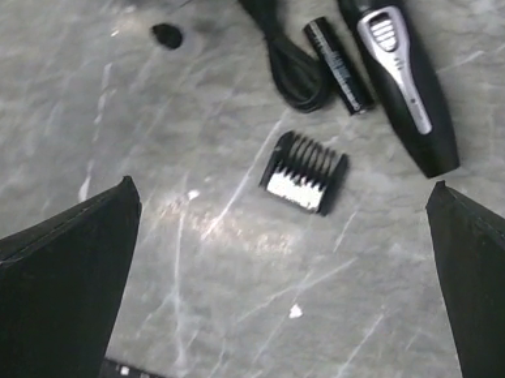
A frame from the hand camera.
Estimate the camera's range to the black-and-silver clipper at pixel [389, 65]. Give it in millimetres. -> 294
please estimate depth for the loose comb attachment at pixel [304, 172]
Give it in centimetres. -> 33.6
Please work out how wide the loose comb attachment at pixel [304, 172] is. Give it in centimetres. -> 4.8
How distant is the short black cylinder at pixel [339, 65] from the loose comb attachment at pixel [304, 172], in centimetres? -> 7.3
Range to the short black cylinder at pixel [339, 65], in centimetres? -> 32.3
